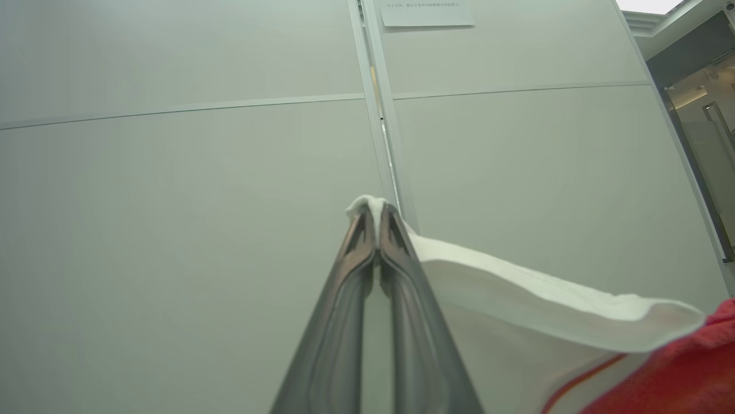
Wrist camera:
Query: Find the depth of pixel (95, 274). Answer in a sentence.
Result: Its depth is about 47.6cm.
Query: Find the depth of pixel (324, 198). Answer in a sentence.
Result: Its depth is about 57.2cm.
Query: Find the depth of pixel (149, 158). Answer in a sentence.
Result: Its depth is about 55.2cm.
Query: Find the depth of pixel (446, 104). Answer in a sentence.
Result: Its depth is about 65.3cm.
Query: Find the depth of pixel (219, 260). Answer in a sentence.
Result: Its depth is about 52.9cm.
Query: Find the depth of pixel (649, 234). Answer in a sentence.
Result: Its depth is about 64.7cm.
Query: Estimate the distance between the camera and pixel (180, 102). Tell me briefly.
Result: About 58.1cm from the camera.
